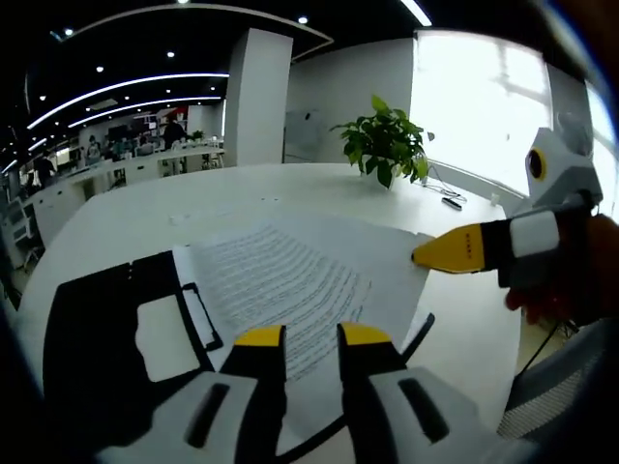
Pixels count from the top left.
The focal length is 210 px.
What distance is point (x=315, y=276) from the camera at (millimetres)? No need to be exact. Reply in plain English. It's roughly 241mm from the lens.
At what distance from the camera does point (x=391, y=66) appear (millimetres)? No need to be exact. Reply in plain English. Roughly 1856mm.
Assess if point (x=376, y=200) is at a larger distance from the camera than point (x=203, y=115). No.
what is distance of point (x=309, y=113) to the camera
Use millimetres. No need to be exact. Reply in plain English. The depth is 2973mm.
